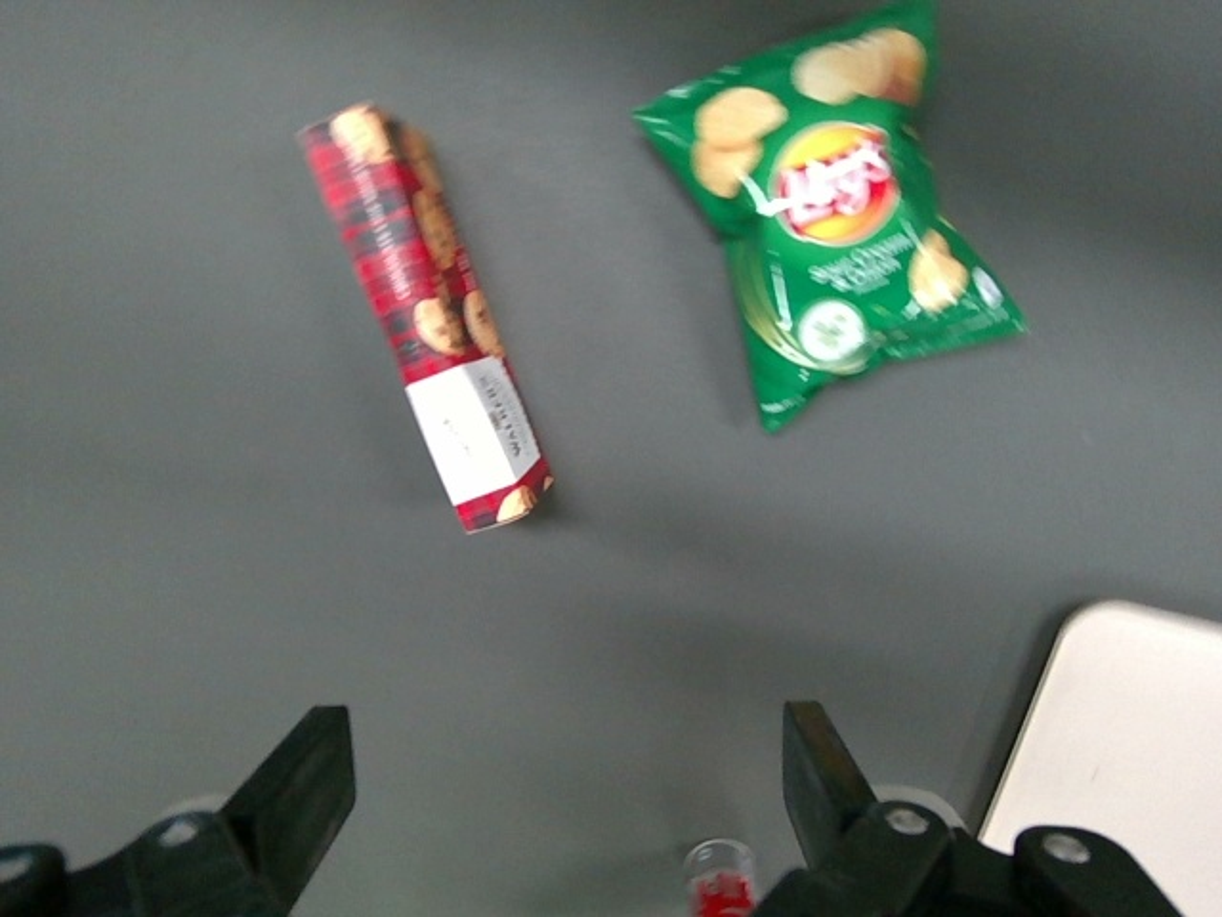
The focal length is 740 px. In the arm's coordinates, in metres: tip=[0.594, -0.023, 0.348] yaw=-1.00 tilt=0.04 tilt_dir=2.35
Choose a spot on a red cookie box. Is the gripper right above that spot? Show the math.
Red cookie box: pixel (422, 316)
Where the gripper would land: (614, 457)
Error right in the image ≈ -0.101 m
Error up in the image ≈ 0.092 m
Image right, in the arm's axes = (cos(yaw), sin(yaw)) = (cos(-1.00), sin(-1.00)) = (0.540, -0.841)
Image up, in the arm's axes = (-sin(yaw), cos(yaw)) = (0.841, 0.540)
Move = error right * image right + error up * image up = -0.101 * (0.540, -0.841) + 0.092 * (0.841, 0.540) = (0.023, 0.135) m
Target = tip + move = (0.594, -0.023) + (0.023, 0.135) = (0.617, 0.112) m
Distance to move = sqrt(0.023^2 + 0.135^2) = 0.137 m
Lined up (within 0.02 m)? 0.137 >= 0.02, so no
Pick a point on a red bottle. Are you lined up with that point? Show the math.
Red bottle: pixel (720, 883)
Where the gripper would land: (614, 457)
Error right in the image ≈ 0.074 m
Error up in the image ≈ -0.299 m
Image right, in the arm's axes = (cos(yaw), sin(yaw)) = (cos(-1.00), sin(-1.00)) = (0.540, -0.841)
Image up, in the arm's axes = (-sin(yaw), cos(yaw)) = (0.841, 0.540)
Move = error right * image right + error up * image up = 0.074 * (0.540, -0.841) + (-0.299) * (0.841, 0.540) = (-0.211, -0.224) m
Target = tip + move = (0.594, -0.023) + (-0.211, -0.224) = (0.383, -0.247) m
Distance to move = sqrt((-0.211)^2 + (-0.224)^2) = 0.308 m
Lined up (within 0.02 m)? 0.308 >= 0.02, so no
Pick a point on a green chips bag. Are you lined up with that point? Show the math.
Green chips bag: pixel (833, 201)
Where the gripper would land: (614, 457)
Error right in the image ≈ 0.120 m
Error up in the image ≈ 0.150 m
Image right, in the arm's axes = (cos(yaw), sin(yaw)) = (cos(-1.00), sin(-1.00)) = (0.540, -0.841)
Image up, in the arm's axes = (-sin(yaw), cos(yaw)) = (0.841, 0.540)
Move = error right * image right + error up * image up = 0.120 * (0.540, -0.841) + 0.150 * (0.841, 0.540) = (0.191, -0.020) m
Target = tip + move = (0.594, -0.023) + (0.191, -0.020) = (0.785, -0.043) m
Distance to move = sqrt(0.191^2 + (-0.020)^2) = 0.192 m
Lined up (within 0.02 m)? 0.192 >= 0.02, so no
